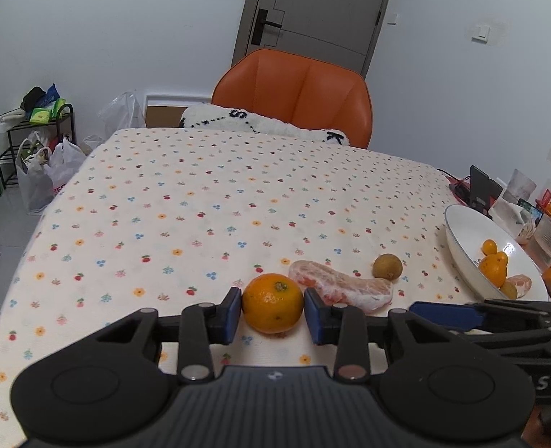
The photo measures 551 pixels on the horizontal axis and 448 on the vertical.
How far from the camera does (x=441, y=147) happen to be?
3.427ft

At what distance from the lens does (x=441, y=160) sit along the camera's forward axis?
1054mm

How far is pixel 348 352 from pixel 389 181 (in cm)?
40.8

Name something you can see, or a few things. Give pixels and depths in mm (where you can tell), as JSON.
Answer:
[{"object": "white bowl", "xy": [464, 242]}, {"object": "tablecloth", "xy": [205, 213], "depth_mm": 248}]

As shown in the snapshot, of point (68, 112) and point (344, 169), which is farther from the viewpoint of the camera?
point (68, 112)

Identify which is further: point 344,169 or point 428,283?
point 344,169

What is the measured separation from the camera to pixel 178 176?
0.955 ft

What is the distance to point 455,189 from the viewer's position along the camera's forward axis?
0.491 m

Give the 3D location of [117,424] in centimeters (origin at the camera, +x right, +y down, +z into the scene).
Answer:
(-3.2, 4.1, 3.6)

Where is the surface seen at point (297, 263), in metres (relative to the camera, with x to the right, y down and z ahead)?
(0.016, 0.030, 0.203)

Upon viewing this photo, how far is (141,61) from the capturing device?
120.2cm

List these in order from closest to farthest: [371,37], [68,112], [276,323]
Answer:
[276,323], [68,112], [371,37]

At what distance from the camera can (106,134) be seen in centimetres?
121.9

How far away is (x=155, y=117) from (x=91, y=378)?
161.2cm

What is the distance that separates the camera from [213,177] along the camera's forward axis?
0.303 meters

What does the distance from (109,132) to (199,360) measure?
154.0 centimetres

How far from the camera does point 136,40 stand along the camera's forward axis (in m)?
1.106

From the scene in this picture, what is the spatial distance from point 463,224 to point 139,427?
0.411 m
